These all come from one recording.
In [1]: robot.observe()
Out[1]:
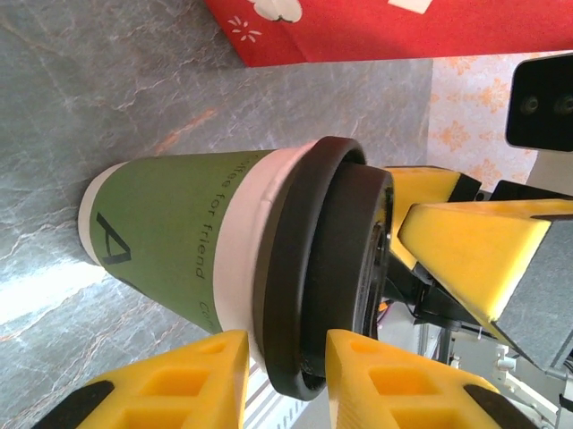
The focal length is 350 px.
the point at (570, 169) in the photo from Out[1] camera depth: 16.0cm
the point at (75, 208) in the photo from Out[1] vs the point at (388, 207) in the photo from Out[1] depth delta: 3.3cm
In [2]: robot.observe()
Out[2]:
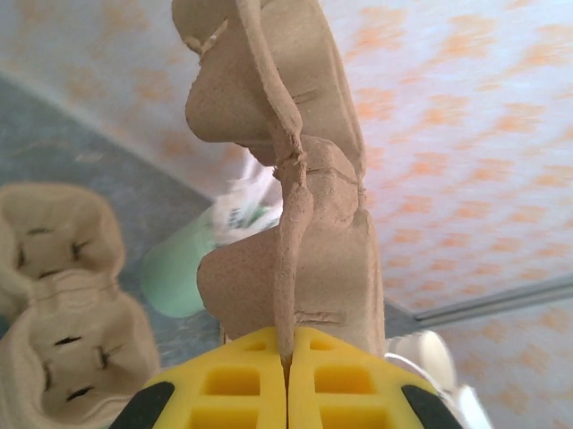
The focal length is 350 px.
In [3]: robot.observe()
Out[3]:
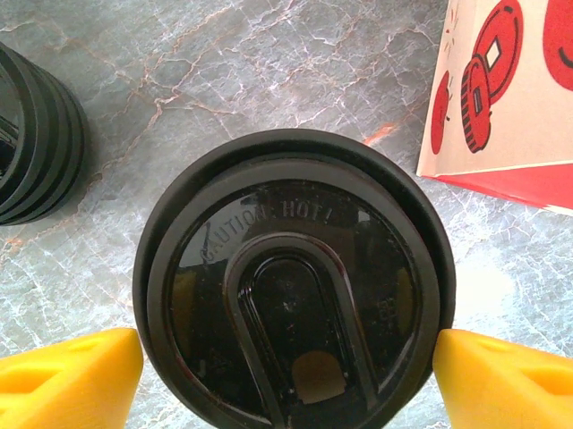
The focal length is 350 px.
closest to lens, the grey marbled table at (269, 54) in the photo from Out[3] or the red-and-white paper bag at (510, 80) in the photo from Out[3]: the red-and-white paper bag
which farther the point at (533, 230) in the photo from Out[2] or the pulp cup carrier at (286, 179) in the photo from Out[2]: the point at (533, 230) in the photo from Out[2]
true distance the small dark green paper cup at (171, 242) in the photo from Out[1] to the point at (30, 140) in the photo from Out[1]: 8.7cm
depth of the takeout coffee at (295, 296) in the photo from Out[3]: 9.1cm
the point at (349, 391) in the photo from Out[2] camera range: 7.2cm
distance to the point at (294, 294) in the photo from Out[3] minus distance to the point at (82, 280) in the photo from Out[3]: -12.3cm
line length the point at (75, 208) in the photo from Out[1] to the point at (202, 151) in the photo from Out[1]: 8.4cm
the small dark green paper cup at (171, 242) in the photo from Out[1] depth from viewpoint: 11.5cm
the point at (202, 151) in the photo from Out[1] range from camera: 22.4cm
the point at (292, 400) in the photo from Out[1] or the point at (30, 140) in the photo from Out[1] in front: the point at (30, 140) in the photo from Out[1]
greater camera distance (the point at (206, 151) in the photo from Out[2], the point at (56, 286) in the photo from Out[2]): the point at (206, 151) in the photo from Out[2]
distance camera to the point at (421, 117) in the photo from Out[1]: 60.3cm
